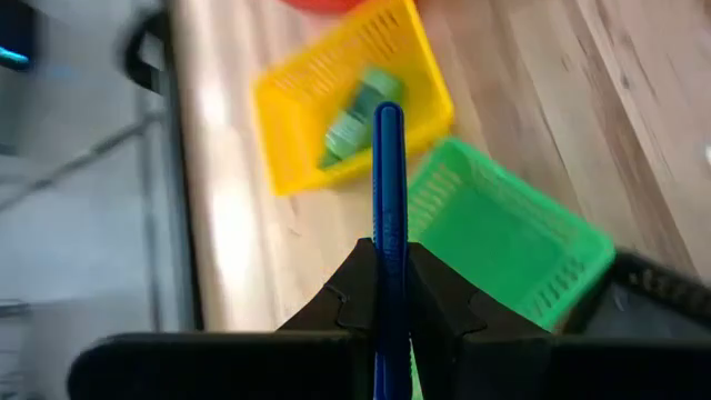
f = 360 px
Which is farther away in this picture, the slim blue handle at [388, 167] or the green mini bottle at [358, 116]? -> The green mini bottle.
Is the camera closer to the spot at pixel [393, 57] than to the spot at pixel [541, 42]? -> Nope.
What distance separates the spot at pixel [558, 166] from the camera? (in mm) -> 278mm.
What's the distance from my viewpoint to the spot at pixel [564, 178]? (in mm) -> 275mm.
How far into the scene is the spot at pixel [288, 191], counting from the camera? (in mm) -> 327mm.
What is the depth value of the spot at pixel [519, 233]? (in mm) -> 278mm.
